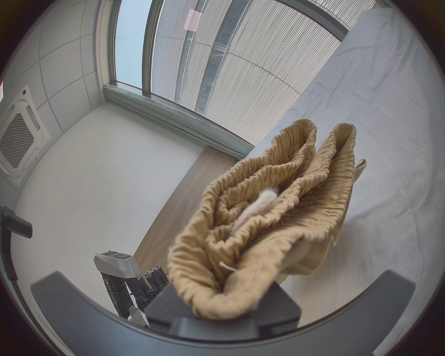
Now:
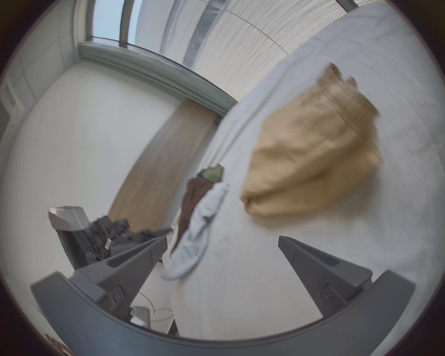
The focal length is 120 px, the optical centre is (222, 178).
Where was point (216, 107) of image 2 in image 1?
[235, 152]
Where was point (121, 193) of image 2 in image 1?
[150, 234]
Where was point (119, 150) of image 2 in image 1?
[148, 193]
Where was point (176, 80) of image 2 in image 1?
[197, 129]
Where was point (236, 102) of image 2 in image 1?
[254, 147]
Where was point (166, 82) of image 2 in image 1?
[188, 131]
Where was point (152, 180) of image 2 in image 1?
[179, 223]
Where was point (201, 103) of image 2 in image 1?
[220, 149]
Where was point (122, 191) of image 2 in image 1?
[151, 233]
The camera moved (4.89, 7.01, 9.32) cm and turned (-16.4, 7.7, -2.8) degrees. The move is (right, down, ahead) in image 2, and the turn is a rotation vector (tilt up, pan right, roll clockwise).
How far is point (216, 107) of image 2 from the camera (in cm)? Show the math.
Match in image 1: (235, 152)
Lens distortion: too large to triangulate
Estimated depth ≈ 113.8 cm
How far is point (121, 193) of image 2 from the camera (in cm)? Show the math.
Match in image 1: (150, 234)
Lens distortion: too large to triangulate
Estimated depth ≈ 72.0 cm
